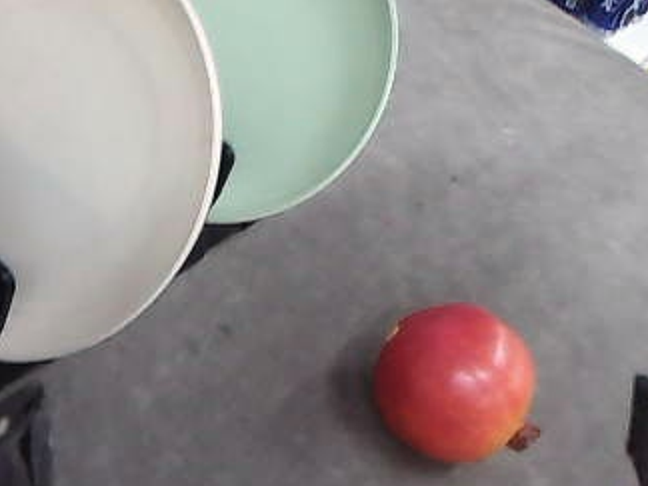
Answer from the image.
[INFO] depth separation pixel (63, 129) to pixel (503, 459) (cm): 8.4
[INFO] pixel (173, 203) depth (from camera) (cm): 39.6
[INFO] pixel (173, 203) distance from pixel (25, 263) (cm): 8.5
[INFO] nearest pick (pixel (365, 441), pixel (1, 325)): pixel (1, 325)
